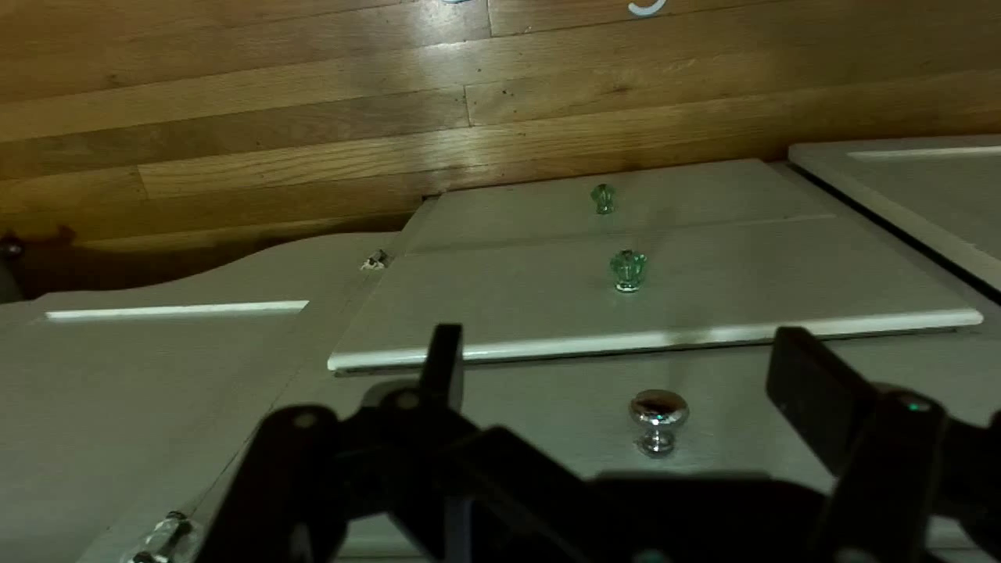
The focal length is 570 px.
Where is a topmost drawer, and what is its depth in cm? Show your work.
Pixel: (721, 192)
Edges: (426, 220), (796, 186)
Span in the image = √((796 − 426)² + (220 − 186)²) = 372 px
Actual span ≈ 44.1 cm
Distance from the camera = focal length × actual span / span in the image = 570 × 44.1 / 372 = 67.6 cm
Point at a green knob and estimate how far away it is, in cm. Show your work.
Pixel: (627, 260)
Edges: (628, 249), (628, 292)
Span in the image = 292 − 249 = 43 px
Actual span ≈ 3.4 cm
Distance from the camera = focal length × actual span / span in the image = 570 × 3.4 / 43 = 45.1 cm
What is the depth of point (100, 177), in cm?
93.7
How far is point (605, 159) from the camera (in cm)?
84.3
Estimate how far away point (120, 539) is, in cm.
30.4
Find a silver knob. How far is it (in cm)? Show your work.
Pixel: (658, 407)
Edges: (655, 390), (667, 454)
Span in the image = √((667 − 655)² + (454 − 390)²) = 65 px
Actual span ≈ 3.4 cm
Distance from the camera = focal length × actual span / span in the image = 570 × 3.4 / 65 = 29.8 cm
